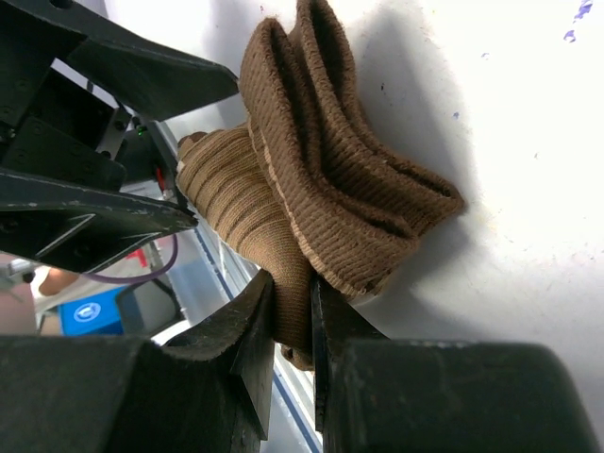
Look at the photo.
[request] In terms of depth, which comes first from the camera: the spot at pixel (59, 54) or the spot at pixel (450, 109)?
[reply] the spot at pixel (450, 109)
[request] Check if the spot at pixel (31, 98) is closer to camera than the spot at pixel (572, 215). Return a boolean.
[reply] false
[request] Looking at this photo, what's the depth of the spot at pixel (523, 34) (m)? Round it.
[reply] 0.06 meters
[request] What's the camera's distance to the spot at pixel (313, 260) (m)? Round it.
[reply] 0.11 meters
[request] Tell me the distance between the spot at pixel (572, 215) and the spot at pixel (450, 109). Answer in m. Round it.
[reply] 0.03 meters
